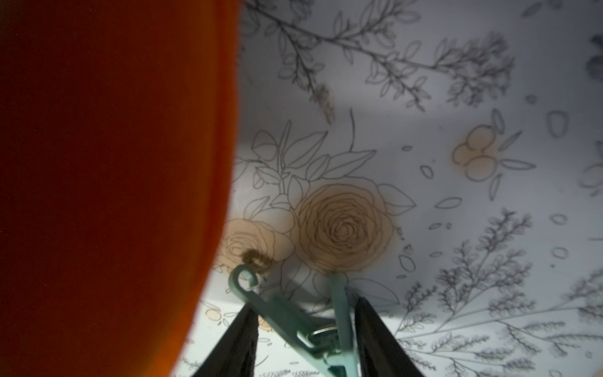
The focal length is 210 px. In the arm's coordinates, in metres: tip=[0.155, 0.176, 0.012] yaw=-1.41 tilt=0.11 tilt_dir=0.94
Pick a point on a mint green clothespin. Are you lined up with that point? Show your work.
Mint green clothespin: pixel (293, 320)
Going straight down, the gripper lands at: (306, 303)
Gap right in the image ≈ -0.005 m
Gap up in the image ≈ -0.008 m
Image right, in the arm's axes = (cos(yaw), sin(yaw)) = (cos(-1.41), sin(-1.41)) = (0.160, -0.987)
Image up, in the arm's axes = (-sin(yaw), cos(yaw)) = (0.987, 0.160)
Move = gap right × image right + gap up × image up = -0.005 × (0.160, -0.987) + (-0.008) × (0.987, 0.160) = (-0.009, 0.004) m
Goal = tip + move = (0.155, 0.176) + (-0.009, 0.004) = (0.146, 0.180) m
Distance to move = √((-0.009)² + 0.004²) = 0.010 m
Lined up (within 0.02 m)? 0.010 < 0.02, so yes
